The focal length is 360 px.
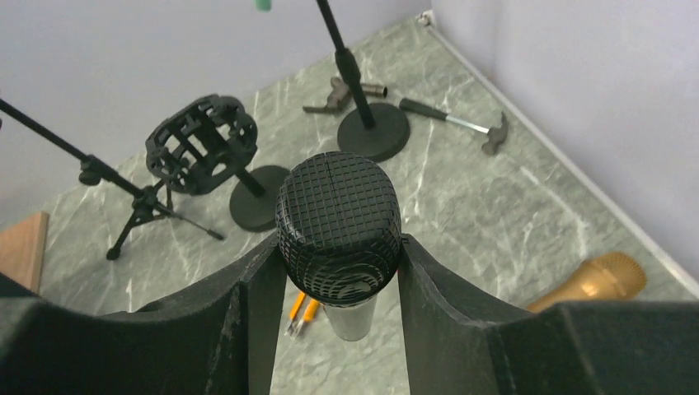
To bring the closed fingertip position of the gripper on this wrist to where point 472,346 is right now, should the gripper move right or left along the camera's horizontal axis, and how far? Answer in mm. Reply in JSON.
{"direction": "right", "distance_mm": 22}

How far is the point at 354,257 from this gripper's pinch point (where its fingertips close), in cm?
4.0

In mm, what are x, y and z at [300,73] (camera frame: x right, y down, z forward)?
(-104, -230, 670)

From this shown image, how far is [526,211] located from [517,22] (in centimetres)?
24.2

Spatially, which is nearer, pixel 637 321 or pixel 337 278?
pixel 637 321

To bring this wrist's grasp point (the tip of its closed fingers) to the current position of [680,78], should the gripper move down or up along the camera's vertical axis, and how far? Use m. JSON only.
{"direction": "up", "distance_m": 0.114}

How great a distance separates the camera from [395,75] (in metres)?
0.597

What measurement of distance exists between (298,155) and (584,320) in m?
0.546

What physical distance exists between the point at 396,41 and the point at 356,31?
3.16 inches

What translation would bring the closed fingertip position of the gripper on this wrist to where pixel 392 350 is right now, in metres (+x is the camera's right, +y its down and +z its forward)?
(0.045, 0.146, 0.228)

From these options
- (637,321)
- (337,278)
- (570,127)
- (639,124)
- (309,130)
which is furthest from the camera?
(309,130)

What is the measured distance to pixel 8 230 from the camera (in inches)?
25.57

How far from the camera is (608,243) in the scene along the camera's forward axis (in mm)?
374

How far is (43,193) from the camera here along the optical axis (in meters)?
0.680

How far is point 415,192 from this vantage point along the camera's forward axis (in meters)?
0.470

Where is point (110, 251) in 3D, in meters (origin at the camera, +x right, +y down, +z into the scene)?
(-0.378, 0.085, 0.544)

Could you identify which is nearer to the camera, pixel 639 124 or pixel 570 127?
pixel 639 124

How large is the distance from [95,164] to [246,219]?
19.5cm

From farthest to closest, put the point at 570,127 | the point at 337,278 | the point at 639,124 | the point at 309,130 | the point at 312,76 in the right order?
the point at 312,76 > the point at 309,130 > the point at 570,127 > the point at 639,124 > the point at 337,278

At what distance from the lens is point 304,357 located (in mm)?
399

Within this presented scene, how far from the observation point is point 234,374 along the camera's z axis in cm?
8.1

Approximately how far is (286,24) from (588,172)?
0.516 meters

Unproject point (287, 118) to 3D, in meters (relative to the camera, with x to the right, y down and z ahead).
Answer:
(-0.118, -0.132, 0.615)

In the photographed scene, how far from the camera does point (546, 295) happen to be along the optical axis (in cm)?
34.7

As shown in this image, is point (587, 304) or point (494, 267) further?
point (494, 267)

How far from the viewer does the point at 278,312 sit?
12.5cm

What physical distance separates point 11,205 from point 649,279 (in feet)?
3.293
